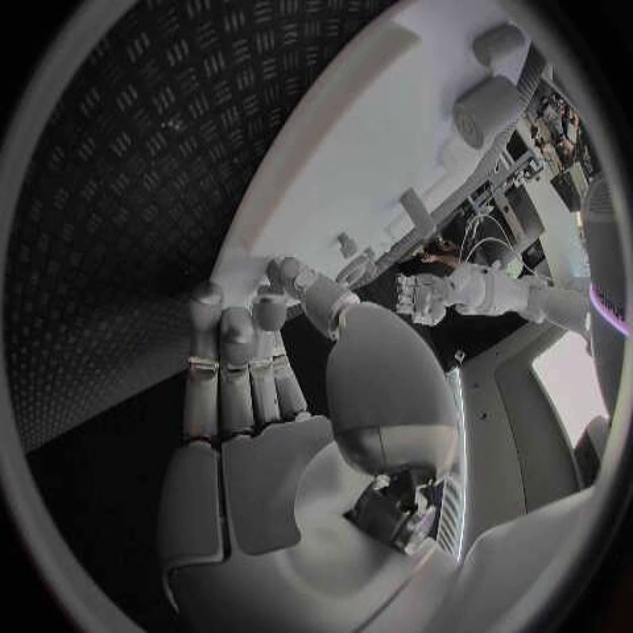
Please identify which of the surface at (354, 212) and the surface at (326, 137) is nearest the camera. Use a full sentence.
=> The nearer to the camera, of the surface at (354, 212) and the surface at (326, 137), is the surface at (326, 137).
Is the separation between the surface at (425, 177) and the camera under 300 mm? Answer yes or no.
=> yes
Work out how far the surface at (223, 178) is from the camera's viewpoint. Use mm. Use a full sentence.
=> The camera is separated from the surface at (223, 178) by 64 mm.
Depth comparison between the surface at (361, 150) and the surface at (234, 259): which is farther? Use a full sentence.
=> In terms of distance to the camera, between the surface at (361, 150) and the surface at (234, 259) the larger belongs to the surface at (234, 259).
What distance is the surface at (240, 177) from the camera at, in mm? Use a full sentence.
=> The camera sees the surface at (240, 177) at a depth of 69 mm.
